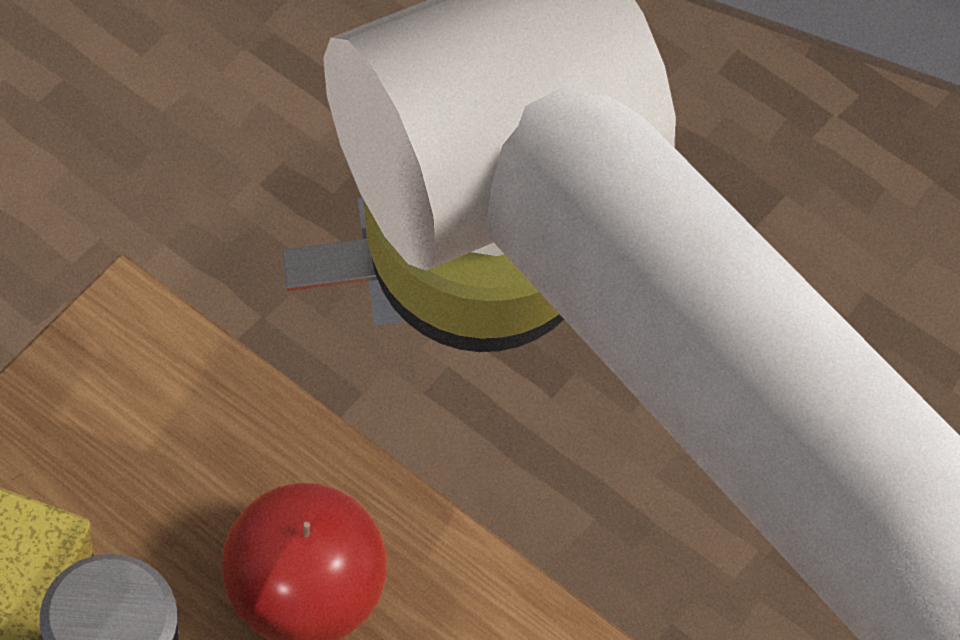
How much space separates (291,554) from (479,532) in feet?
0.373

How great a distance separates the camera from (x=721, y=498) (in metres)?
2.159

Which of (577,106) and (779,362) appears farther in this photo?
(577,106)

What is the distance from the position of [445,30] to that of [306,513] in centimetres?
54.4

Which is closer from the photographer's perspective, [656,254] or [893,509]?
[893,509]

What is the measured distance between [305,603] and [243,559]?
0.033 metres

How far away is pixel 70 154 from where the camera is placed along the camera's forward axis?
7.412ft

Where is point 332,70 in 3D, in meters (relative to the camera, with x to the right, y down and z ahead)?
(-0.036, -0.062, 0.693)

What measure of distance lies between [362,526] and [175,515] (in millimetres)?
103

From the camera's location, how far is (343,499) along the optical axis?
3.941 feet

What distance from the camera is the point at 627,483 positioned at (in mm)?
2159

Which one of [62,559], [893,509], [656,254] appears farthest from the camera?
[62,559]

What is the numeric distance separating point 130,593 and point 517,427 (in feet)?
3.604

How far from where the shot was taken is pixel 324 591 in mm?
1179

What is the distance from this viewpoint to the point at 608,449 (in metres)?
2.172

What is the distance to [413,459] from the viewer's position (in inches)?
84.83

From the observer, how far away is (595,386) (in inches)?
86.49

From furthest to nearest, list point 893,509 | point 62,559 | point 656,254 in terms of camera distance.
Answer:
point 62,559 > point 656,254 > point 893,509

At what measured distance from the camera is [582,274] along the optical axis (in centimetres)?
65.0

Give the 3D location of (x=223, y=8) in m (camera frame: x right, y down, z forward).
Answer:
(-0.213, -0.259, 2.337)

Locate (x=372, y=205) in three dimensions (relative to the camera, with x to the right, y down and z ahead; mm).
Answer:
(-27, -29, 708)

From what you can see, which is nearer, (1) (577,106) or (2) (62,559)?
(1) (577,106)

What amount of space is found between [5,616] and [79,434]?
113 millimetres
